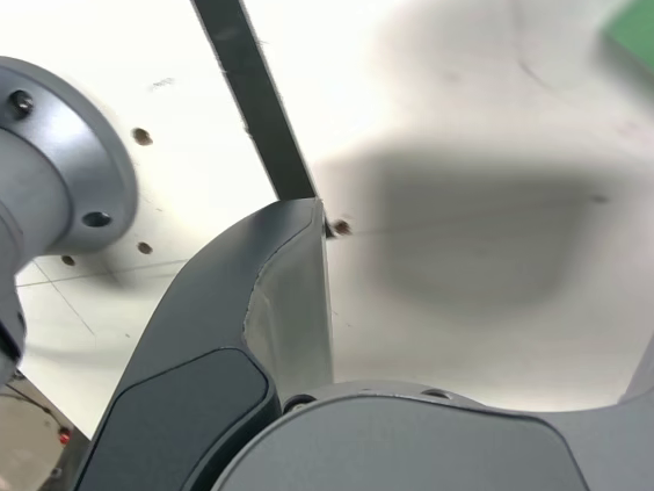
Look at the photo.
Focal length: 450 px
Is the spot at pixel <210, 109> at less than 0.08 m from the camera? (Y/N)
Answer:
N
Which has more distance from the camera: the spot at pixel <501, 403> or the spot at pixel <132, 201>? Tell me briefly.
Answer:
The spot at pixel <501, 403>, by depth.
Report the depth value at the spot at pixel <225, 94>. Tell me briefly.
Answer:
Close to 0.191 m.
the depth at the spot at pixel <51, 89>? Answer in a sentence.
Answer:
It's about 0.194 m away.
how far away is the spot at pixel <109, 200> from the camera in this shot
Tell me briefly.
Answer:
Maybe 0.220 m.
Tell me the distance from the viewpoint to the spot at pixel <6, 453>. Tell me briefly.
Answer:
About 1.849 m from the camera.
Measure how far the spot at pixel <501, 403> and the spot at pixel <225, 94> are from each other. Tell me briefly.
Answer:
approx 0.238 m
